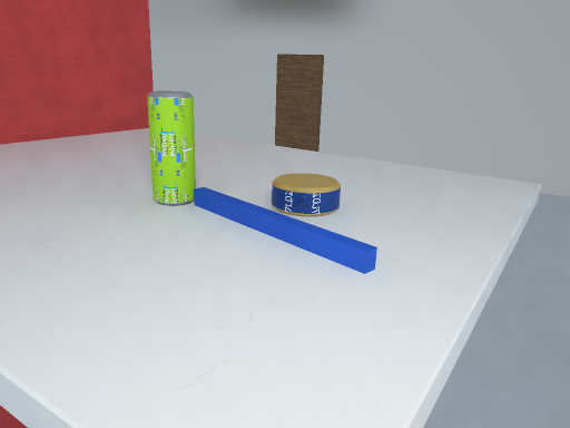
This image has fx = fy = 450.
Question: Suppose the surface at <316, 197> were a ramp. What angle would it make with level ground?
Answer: approximately 88°

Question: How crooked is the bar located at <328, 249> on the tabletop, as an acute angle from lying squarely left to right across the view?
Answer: approximately 46°

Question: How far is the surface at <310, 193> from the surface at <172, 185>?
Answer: approximately 7 inches

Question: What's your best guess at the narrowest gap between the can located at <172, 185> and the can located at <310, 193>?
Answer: approximately 4 inches

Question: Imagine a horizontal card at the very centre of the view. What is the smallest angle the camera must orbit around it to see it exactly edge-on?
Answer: approximately 18°

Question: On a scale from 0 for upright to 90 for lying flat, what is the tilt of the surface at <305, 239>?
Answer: approximately 0°

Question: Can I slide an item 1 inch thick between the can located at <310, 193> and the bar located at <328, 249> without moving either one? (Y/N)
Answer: Y

